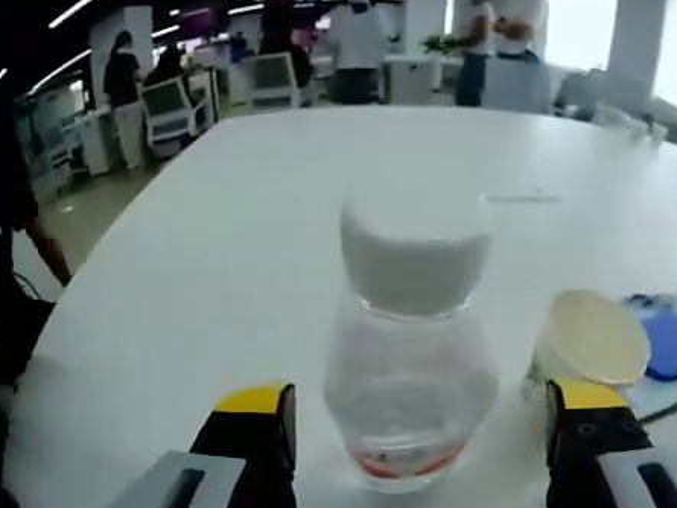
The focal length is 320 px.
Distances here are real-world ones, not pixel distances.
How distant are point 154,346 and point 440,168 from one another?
476mm

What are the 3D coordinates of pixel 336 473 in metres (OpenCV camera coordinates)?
(-0.009, 0.135, 0.168)

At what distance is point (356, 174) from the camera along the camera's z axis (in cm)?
49.9

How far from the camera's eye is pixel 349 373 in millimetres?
79

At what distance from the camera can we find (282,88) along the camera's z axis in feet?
7.50

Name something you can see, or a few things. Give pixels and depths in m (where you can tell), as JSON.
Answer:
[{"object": "clear white-capped plastic bottle", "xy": [410, 346]}, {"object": "white paper cup", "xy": [589, 342], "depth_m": 0.130}, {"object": "white table", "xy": [242, 239], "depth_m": 0.378}]

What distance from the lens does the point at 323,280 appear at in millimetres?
311

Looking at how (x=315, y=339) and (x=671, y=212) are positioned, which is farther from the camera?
(x=671, y=212)

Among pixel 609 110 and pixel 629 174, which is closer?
pixel 629 174

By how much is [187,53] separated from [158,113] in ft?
3.16

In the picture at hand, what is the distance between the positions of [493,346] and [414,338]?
0.652ft

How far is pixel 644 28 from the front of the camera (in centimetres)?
119.9

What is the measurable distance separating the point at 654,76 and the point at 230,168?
2962 millimetres

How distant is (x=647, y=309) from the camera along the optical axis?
8.23 inches

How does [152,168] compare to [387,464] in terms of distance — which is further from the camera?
[152,168]

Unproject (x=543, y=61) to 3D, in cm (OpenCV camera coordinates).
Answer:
(122.0, -124.2, 146.3)

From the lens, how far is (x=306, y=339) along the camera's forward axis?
25.6 centimetres

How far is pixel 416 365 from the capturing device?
0.234 feet
